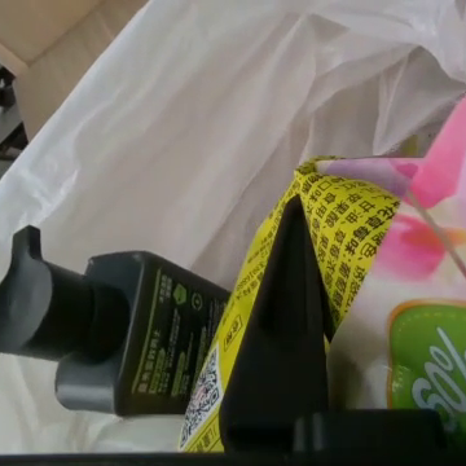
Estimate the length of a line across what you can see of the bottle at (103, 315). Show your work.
Physical size: about 6.0 cm
Endpoints: (70, 407), (126, 253)
Apparent size = sqrt((126 - 70)^2 + (407 - 253)^2) = 164 px
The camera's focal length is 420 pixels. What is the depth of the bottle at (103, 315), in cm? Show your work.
Distance = focal length * physical size / apparent size = 420 * 6.0 / 164 = 15.4 cm
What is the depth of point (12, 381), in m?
0.212
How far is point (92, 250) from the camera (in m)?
0.234
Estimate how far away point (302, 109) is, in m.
0.255
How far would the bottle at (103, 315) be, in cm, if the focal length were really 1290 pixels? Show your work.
Distance = focal length * physical size / apparent size = 1290 * 6.0 / 164 = 47.2 cm
